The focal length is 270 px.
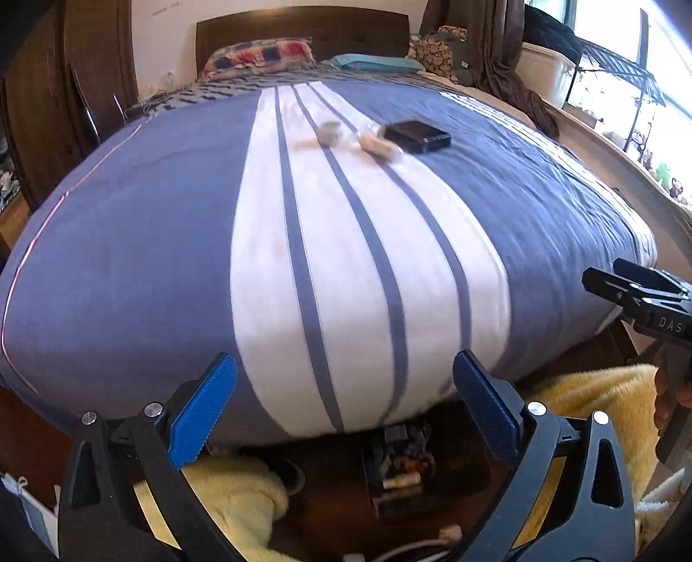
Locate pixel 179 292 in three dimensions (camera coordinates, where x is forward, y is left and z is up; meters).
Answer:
(0.158, 0.116, -0.010)

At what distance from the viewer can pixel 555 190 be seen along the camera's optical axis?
28.4 cm

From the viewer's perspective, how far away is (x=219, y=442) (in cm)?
20.4

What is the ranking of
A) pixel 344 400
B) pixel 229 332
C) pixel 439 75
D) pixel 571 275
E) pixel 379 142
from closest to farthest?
1. pixel 229 332
2. pixel 344 400
3. pixel 571 275
4. pixel 379 142
5. pixel 439 75

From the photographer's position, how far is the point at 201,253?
0.18 meters

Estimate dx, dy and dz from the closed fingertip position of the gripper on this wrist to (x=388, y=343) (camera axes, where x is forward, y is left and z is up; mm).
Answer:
(37, -27, -7)

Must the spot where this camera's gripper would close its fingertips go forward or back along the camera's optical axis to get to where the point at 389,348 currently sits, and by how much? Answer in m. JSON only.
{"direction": "forward", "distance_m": 0.037}

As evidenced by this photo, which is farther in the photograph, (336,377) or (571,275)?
(571,275)

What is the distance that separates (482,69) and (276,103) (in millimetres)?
1344

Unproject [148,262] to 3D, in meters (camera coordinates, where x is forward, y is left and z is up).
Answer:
(0.173, 0.162, 0.014)

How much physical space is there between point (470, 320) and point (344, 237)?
0.11m

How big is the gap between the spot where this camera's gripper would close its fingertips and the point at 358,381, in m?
0.06

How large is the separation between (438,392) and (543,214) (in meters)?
0.23

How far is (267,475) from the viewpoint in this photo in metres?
0.32

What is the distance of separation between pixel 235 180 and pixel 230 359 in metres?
0.21

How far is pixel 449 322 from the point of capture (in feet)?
0.57

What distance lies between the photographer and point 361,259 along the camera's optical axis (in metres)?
0.18

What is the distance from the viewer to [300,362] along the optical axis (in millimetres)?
159

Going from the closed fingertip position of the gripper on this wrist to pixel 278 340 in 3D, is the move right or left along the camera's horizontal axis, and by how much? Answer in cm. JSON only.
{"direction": "left", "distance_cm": 4.1}

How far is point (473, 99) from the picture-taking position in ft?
2.76

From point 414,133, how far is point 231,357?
13.30 inches

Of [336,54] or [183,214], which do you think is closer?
[183,214]

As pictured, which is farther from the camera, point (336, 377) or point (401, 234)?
point (401, 234)

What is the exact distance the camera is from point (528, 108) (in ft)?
2.82

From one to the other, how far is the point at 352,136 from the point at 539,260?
11.15 inches

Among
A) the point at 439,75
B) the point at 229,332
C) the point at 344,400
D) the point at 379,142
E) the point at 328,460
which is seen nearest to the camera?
the point at 229,332

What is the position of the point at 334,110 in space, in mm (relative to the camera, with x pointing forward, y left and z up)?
(438, 25, 322)
